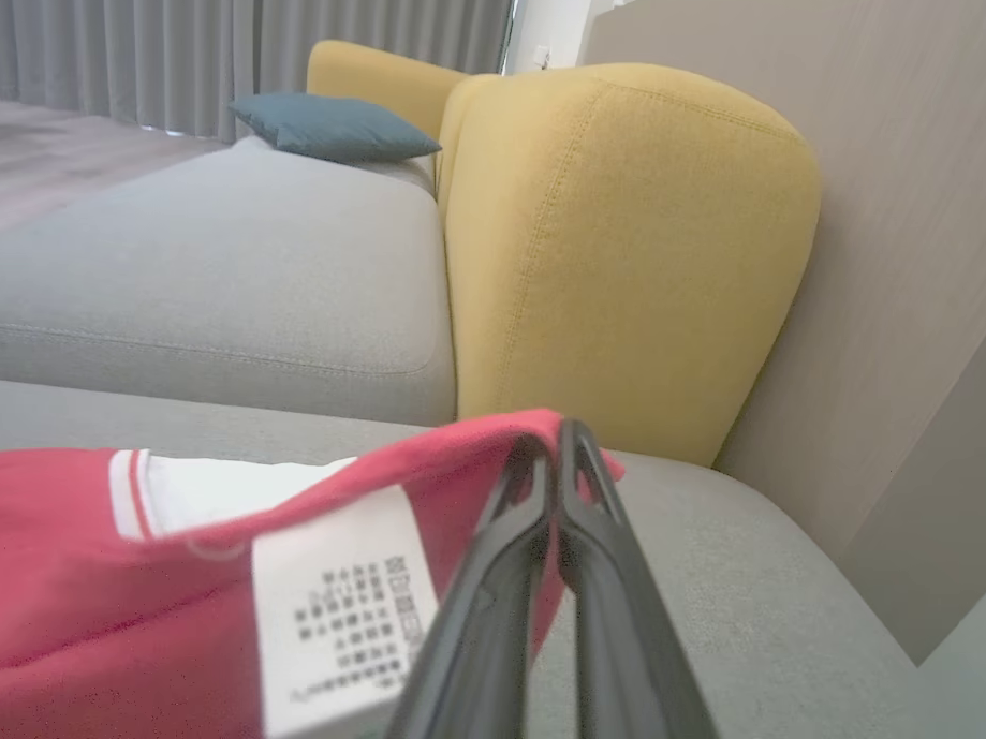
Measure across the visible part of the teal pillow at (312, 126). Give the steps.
Real span ~ 56.6 cm
Edge pixels: (238, 118), (432, 139)
Apparent span = sqrt((432 - 238)**2 + (139 - 118)**2) = 195 px
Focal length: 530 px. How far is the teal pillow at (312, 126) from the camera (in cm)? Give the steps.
Distance = focal length * real span / apparent span = 530 * 56.6 / 195 = 153.8 cm
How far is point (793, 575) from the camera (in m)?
0.385
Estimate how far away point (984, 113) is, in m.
0.399
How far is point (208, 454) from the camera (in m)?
0.328
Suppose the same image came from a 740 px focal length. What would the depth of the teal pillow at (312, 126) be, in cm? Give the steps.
Distance = focal length * real span / apparent span = 740 * 56.6 / 195 = 214.8 cm
